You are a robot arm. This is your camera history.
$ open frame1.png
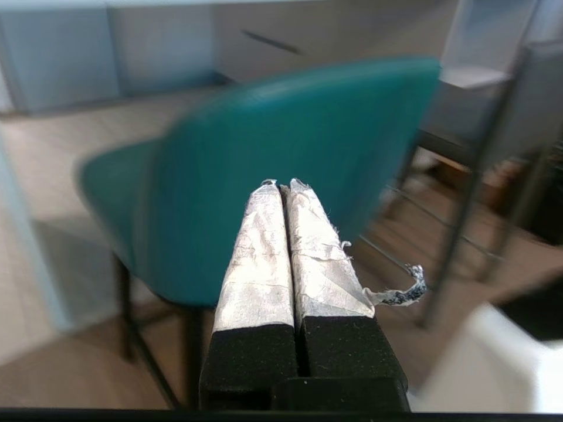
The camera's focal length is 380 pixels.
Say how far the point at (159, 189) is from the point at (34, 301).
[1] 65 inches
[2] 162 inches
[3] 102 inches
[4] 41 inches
[4]
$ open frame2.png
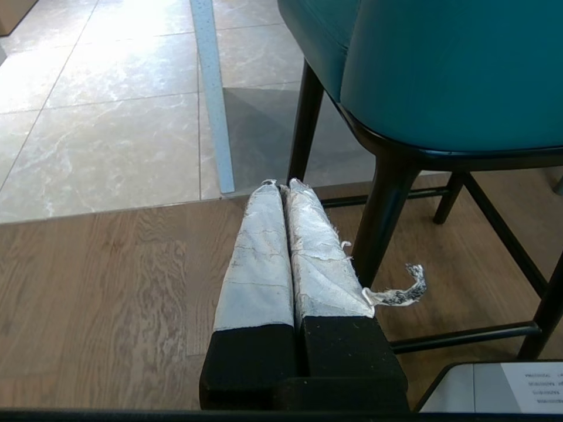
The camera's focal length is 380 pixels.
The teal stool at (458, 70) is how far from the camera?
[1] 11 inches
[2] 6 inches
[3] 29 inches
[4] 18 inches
[1]
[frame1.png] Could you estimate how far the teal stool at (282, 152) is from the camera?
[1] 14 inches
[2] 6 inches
[1]
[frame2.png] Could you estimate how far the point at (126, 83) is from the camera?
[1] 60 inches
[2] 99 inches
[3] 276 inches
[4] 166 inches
[1]
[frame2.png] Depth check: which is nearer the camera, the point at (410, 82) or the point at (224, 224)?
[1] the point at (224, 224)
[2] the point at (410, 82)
[2]
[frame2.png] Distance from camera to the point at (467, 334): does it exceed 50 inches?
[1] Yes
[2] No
[2]
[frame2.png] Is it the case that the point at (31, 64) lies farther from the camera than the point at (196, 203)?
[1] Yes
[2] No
[1]
